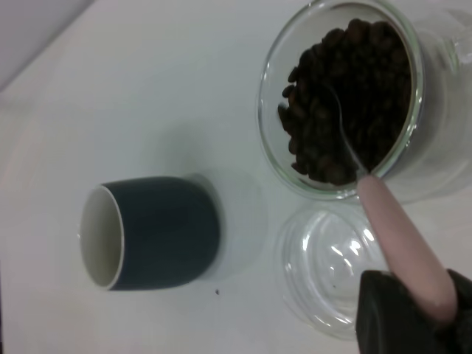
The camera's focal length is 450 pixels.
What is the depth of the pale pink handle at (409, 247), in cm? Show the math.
Real size ≈ 1.1 cm
Edge pixels: (388, 263), (422, 239)
Size in pixels = sqrt((422 - 388)^2 + (263 - 239)^2) = 42 px
Depth = focal length * real size / size in pixels = 450 * 1.1 / 42 = 11.8 cm
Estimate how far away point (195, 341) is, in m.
0.398
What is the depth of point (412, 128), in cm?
16.8
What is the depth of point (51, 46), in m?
0.652
